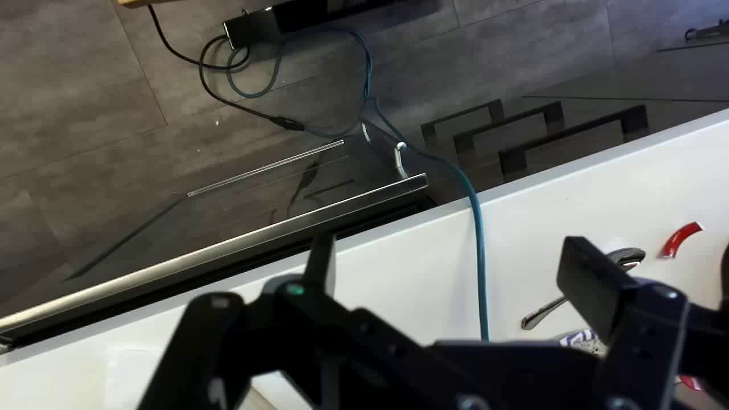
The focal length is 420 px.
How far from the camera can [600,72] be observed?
4.025 ft

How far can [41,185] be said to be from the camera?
49.46 inches

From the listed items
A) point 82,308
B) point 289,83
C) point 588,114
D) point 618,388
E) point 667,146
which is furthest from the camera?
point 289,83

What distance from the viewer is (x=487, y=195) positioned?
49.9 centimetres

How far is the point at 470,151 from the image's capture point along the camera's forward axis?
782 millimetres

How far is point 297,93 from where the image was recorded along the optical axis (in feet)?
4.11

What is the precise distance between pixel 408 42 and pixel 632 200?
92.2 cm

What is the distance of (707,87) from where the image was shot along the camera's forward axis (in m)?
0.66

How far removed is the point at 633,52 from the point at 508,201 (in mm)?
1184

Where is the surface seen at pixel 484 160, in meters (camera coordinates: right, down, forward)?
(0.190, -0.074, 0.678)

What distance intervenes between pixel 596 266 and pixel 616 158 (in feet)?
1.35

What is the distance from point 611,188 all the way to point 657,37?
45.62 inches

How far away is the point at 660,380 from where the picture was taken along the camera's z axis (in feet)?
0.25

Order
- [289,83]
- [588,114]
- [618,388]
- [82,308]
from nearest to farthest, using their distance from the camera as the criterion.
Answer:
[618,388]
[82,308]
[588,114]
[289,83]

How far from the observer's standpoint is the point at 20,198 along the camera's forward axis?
1.26m

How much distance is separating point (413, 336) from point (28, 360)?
44.9cm

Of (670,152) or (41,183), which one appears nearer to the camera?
(670,152)

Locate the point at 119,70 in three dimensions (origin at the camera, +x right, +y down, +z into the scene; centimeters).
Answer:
(-70.3, -38.7, 118.8)

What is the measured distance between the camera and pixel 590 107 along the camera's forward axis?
0.74 m

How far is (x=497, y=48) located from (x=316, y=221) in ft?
3.34

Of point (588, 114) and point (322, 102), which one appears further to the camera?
point (322, 102)

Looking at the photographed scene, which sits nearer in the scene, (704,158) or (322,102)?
(704,158)

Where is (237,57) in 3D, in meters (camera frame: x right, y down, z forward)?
(-0.376, -0.430, 1.210)
